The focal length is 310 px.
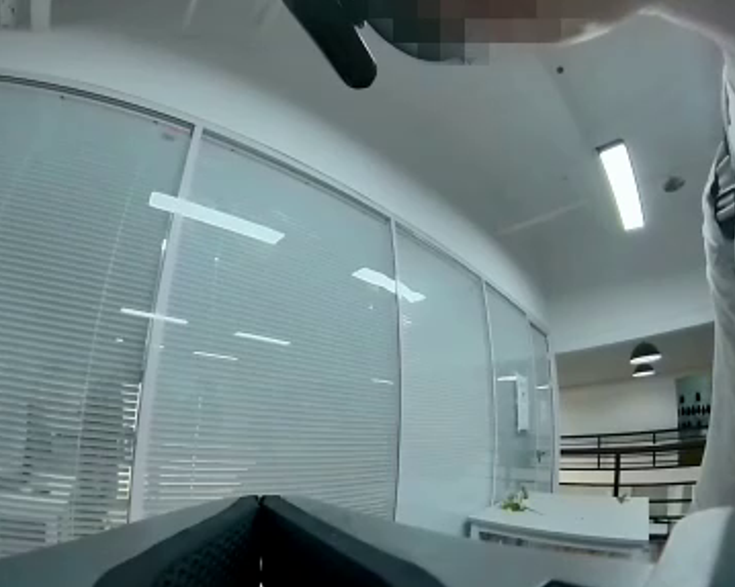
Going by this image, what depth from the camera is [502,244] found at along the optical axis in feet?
11.109

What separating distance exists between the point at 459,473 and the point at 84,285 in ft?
7.057

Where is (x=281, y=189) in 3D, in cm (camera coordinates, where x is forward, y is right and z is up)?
(131.7, -35.2, 46.7)

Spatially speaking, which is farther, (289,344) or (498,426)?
(498,426)

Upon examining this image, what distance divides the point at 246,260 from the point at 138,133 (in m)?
0.640

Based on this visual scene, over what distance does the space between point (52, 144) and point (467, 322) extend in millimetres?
2448

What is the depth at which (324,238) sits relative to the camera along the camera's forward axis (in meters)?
1.419

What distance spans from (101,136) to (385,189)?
5.131 ft

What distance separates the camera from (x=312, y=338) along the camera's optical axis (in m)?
1.189

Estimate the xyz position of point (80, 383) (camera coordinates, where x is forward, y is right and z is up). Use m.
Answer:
(0.531, -0.708, -0.211)

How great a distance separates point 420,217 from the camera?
219.9cm

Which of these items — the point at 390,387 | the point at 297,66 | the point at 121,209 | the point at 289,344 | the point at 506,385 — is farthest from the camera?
the point at 506,385

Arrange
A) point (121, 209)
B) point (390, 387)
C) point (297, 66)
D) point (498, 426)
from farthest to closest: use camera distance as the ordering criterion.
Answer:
point (498, 426) → point (297, 66) → point (390, 387) → point (121, 209)

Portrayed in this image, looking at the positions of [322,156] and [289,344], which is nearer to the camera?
[289,344]

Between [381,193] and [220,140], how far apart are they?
1031 millimetres

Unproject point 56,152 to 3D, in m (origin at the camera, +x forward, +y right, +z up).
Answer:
(0.636, -0.921, 0.520)

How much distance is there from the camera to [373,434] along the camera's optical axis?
130.1cm

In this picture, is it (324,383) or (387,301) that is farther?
(387,301)

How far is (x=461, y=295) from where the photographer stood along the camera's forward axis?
2.300 metres

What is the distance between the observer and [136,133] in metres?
0.879

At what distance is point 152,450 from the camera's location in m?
0.620

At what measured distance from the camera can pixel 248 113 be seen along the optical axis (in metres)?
1.359

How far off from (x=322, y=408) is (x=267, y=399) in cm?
25.1
